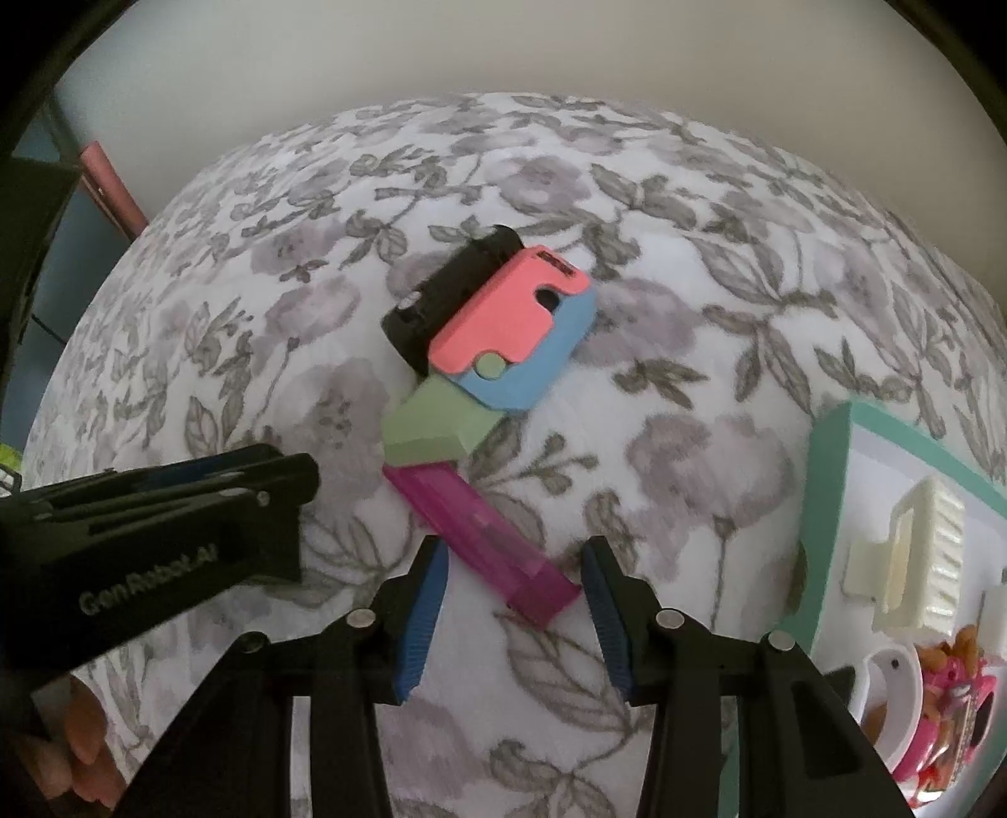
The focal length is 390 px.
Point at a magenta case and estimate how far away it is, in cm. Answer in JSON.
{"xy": [485, 542], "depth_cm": 12.2}
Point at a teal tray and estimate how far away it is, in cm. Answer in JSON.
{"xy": [825, 504], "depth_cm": 10.0}
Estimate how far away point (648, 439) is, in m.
0.138
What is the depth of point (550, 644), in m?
0.116
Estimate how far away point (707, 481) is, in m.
0.129
